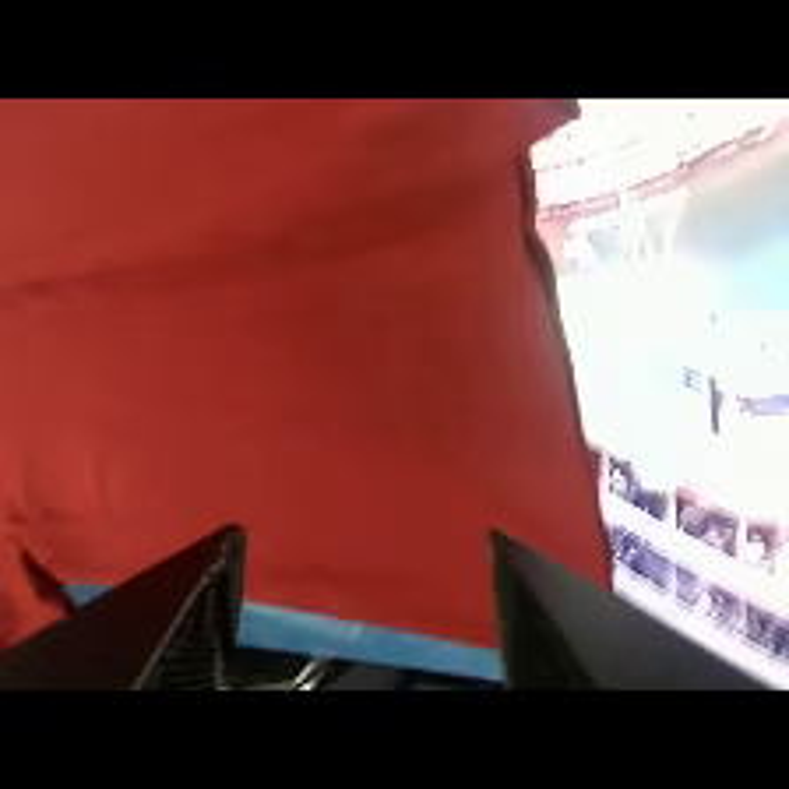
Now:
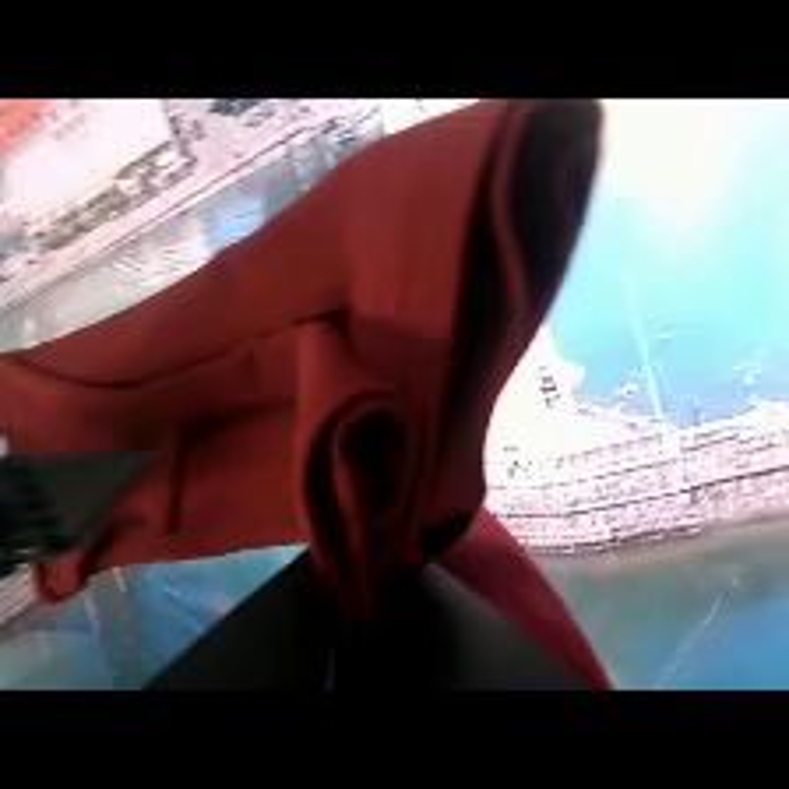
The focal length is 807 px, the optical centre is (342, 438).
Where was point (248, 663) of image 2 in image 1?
on the gripper
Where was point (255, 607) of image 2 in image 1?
on the gripper
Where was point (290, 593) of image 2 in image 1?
on the gripper
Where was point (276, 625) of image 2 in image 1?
on the gripper
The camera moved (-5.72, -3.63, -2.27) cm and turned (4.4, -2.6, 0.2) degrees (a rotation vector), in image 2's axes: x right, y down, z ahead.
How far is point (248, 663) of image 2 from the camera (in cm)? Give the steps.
In image 1: it moves with the camera, so can't triangulate
Depth ~ 10.1 cm
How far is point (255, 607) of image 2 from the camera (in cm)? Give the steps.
In image 1: it moves with the camera, so can't triangulate
Depth ~ 12.0 cm
